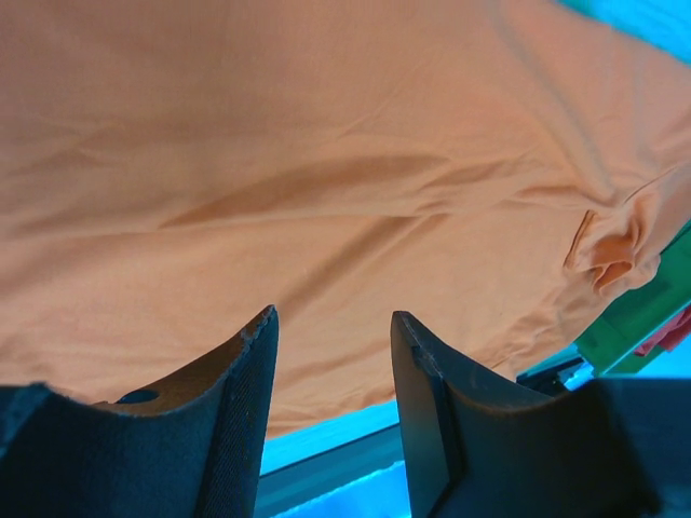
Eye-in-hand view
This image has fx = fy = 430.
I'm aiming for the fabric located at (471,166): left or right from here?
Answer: Right
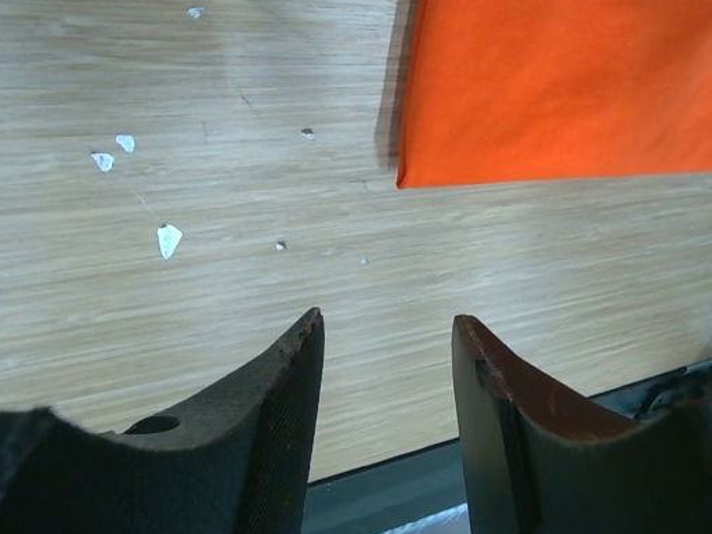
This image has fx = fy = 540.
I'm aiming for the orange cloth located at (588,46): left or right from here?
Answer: Right
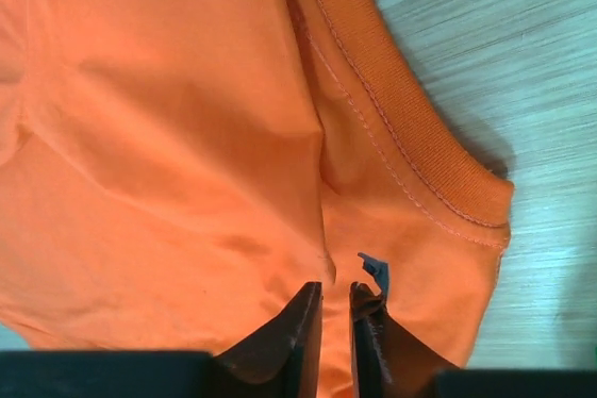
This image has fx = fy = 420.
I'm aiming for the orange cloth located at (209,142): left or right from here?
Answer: Left
